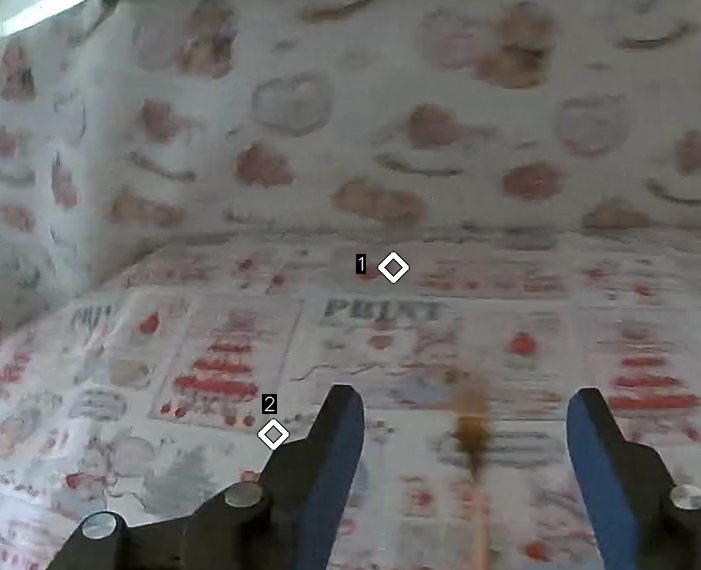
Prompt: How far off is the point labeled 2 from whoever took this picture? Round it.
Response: The camera is 18 cm from the point labeled 2.

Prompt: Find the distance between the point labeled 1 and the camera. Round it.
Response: Roughly 24 cm from the viewpoint.

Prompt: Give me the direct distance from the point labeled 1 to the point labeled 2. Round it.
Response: It's about 10 cm.

